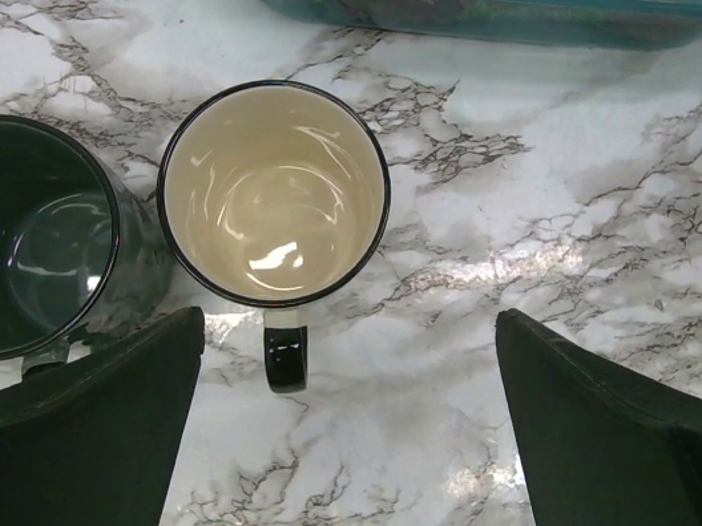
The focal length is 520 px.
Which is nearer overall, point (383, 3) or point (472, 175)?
point (383, 3)

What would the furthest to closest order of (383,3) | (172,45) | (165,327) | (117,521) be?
(172,45) > (383,3) > (165,327) > (117,521)

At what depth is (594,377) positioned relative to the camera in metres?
0.091

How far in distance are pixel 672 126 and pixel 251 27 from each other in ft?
0.851

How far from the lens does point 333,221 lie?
0.281 m

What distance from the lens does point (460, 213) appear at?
0.293 meters

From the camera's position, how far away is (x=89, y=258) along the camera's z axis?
10.62 inches

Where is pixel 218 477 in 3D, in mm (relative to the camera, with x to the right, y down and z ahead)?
(-67, 109, 266)

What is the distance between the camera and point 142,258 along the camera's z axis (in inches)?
8.61

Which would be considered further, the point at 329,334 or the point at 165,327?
the point at 329,334

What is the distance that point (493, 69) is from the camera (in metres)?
0.306

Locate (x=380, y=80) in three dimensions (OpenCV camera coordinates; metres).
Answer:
(0.018, -0.106, 0.300)

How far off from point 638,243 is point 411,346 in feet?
0.485

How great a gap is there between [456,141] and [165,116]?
0.164 m

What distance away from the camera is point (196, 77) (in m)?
0.293

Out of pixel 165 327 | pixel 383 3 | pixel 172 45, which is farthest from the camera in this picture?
pixel 172 45

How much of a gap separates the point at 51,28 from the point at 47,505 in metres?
0.294

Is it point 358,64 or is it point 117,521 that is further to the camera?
point 358,64

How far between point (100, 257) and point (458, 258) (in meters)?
0.189

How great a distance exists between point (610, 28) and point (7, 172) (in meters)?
0.310

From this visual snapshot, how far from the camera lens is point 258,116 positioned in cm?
21.8

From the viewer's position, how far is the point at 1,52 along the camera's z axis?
28.8 centimetres

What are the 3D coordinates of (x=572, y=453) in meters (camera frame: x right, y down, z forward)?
(0.041, 0.035, 0.094)
